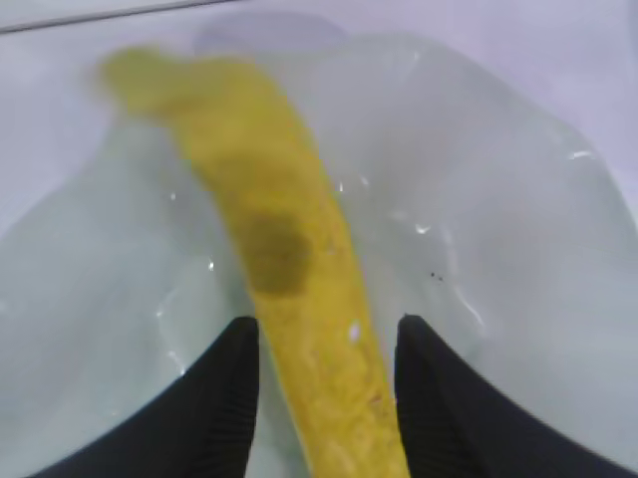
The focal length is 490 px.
how much the gripper must go left-right, up-down and front-back for touching the pale green ruffled plate located at x=478, y=199?
A. 0.064 m to the right, 0.008 m up, 0.096 m forward B. 0.064 m to the left, 0.008 m up, 0.096 m forward
A.

What's the left-right separation from the fingertips to the yellow banana located at x=299, y=279 (metres)?
0.009 m to the left

Is the gripper going to be short of the yellow banana located at x=299, y=279 even after moving 0.03 m in the direction it points?
A. No B. Yes
B.

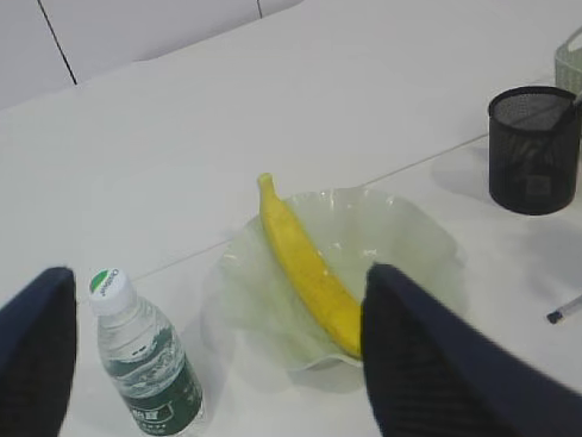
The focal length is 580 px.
how much the gripper must go left-right, up-down and front-back for touching the bottle?
A. 0.050 m to the left, 0.227 m up, 0.241 m forward B. 0.050 m to the right, 0.227 m up, 0.241 m forward C. 0.050 m to the right, 0.227 m down, 0.241 m forward D. 0.050 m to the left, 0.227 m down, 0.241 m forward
D.

